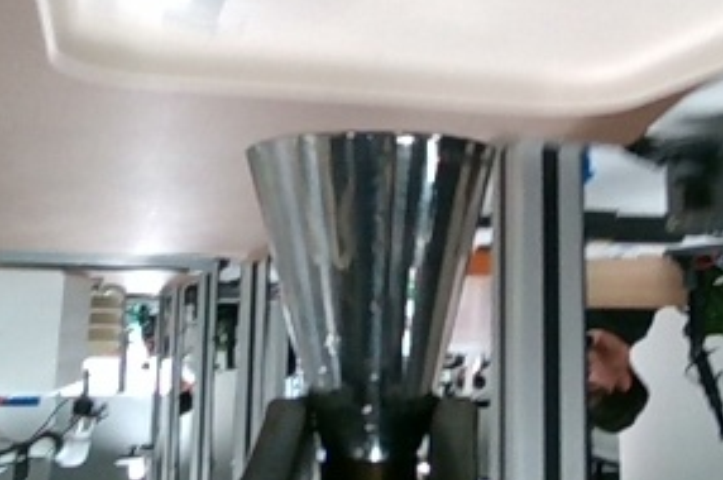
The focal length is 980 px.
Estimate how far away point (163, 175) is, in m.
0.72
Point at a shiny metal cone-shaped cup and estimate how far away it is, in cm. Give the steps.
Pixel: (367, 213)
Endpoints: (371, 135), (371, 461)
Span in the image = 461 - 135 = 326 px
Actual span ~ 4.9 cm
Distance from the camera = focal length * actual span / span in the image = 980 * 4.9 / 326 = 14.7 cm
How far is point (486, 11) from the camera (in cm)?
31.5
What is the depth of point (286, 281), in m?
0.15
